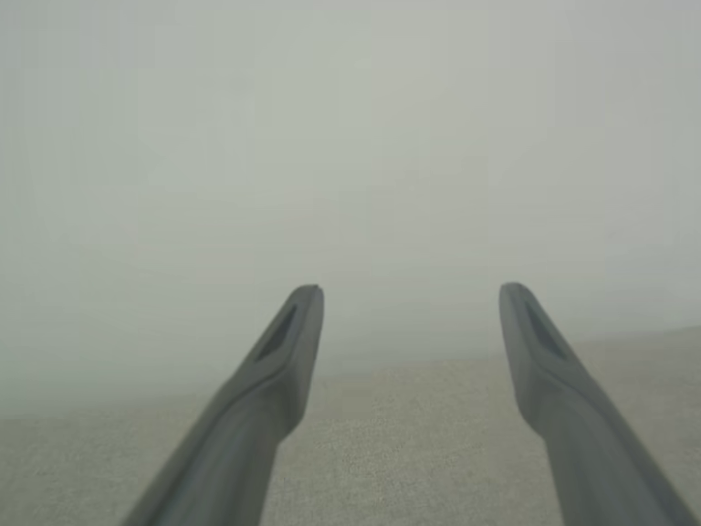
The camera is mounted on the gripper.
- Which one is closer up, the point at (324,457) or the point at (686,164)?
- the point at (324,457)
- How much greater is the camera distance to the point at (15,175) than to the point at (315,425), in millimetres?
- 155 mm
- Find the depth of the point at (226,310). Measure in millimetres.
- 580 mm
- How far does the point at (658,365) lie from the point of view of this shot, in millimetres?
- 396 mm
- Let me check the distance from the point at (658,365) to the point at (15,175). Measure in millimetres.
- 676 mm
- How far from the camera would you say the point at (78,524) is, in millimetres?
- 283 mm
